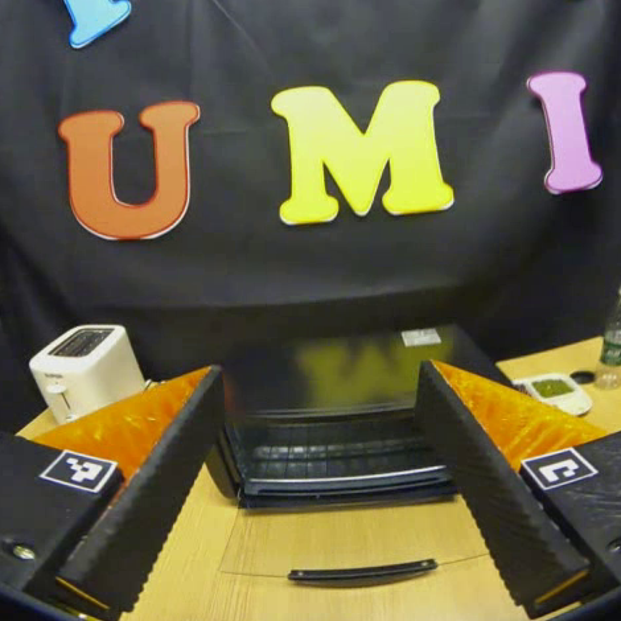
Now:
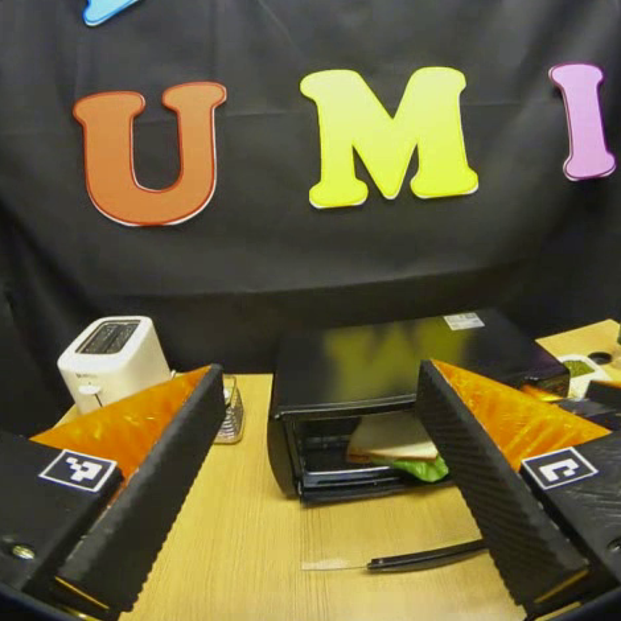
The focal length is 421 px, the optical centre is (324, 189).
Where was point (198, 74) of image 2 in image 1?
[174, 94]
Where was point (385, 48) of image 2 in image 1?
[356, 63]
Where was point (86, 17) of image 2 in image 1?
[71, 40]
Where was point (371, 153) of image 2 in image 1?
[342, 169]
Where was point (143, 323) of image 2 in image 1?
[116, 331]
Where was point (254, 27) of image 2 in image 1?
[227, 46]
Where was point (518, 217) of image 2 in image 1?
[496, 232]
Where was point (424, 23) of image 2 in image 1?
[397, 37]
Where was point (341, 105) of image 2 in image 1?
[312, 121]
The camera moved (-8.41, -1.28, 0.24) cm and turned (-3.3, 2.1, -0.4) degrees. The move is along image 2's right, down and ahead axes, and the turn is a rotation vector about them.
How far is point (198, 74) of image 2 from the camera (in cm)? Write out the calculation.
Same point in image 1: (174, 94)
Lens distortion: too large to triangulate
Depth by eye ≈ 75.7 cm
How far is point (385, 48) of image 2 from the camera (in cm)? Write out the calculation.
Same point in image 1: (356, 63)
Lens distortion: too large to triangulate
Depth by eye ≈ 79.1 cm
